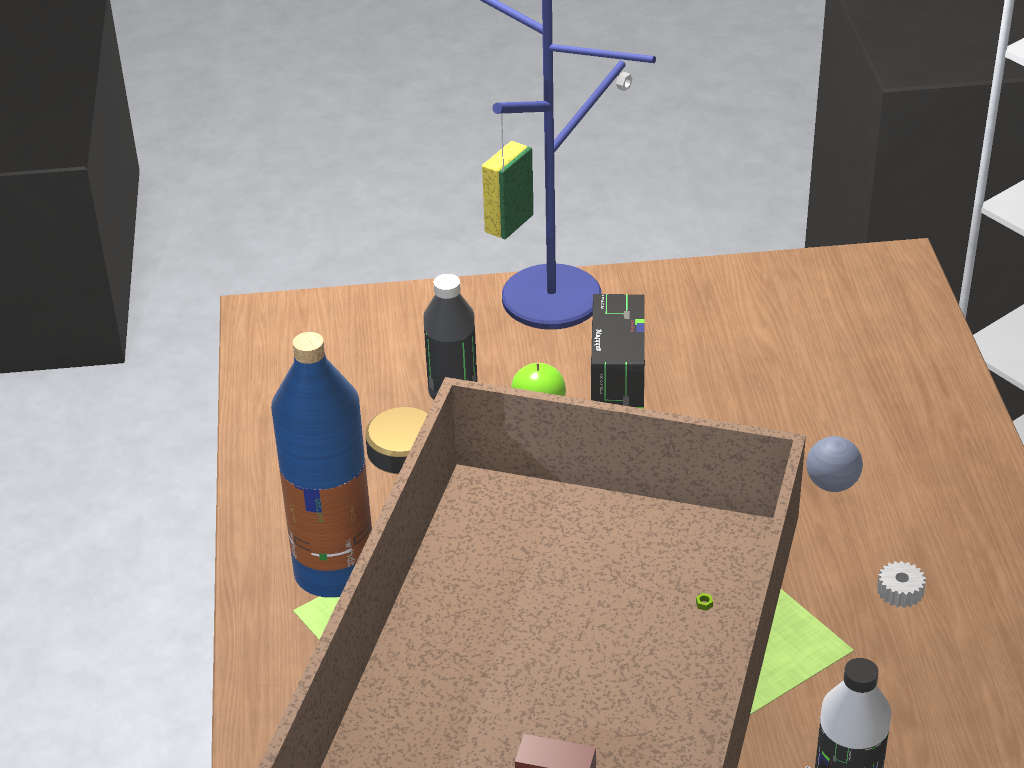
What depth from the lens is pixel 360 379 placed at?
93.05 inches

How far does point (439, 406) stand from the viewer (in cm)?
213.5

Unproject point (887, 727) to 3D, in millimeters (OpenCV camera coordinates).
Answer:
(339, 310, 1779)

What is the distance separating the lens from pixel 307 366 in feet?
6.293

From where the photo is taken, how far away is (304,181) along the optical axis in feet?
13.924

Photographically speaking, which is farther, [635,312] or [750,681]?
[635,312]

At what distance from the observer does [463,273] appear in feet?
13.032

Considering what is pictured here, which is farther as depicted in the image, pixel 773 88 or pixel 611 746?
pixel 773 88

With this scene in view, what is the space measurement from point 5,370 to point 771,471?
2062 mm

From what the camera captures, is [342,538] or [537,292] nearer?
[342,538]

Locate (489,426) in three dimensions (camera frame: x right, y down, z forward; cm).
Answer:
(-2.5, 4.7, 218.6)

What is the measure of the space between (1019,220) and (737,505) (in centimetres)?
83.2

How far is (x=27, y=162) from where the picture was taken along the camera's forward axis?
11.500 feet

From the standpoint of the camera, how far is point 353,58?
4.641 m

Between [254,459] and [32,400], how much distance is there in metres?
1.564

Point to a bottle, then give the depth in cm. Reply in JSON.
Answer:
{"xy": [449, 335], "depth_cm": 225.6}

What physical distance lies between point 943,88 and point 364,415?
1182 mm

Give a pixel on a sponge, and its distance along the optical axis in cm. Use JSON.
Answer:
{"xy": [508, 190], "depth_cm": 228.4}

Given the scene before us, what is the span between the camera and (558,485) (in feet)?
7.236
